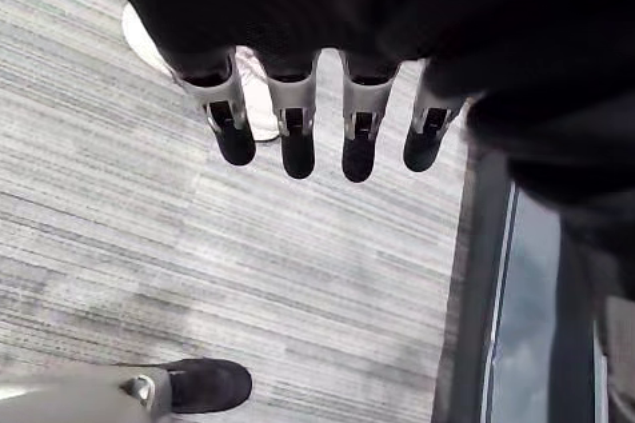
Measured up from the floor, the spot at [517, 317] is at 11.5 centimetres.
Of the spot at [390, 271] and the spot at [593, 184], the spot at [593, 184] is higher.
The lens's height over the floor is 59.6 centimetres.
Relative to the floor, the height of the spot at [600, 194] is 54.6 centimetres.
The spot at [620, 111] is 55.9 centimetres above the floor.
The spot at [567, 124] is 55.2 centimetres above the floor.
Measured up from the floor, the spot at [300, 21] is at 53.4 centimetres.
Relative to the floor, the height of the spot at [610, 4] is 56.7 centimetres.
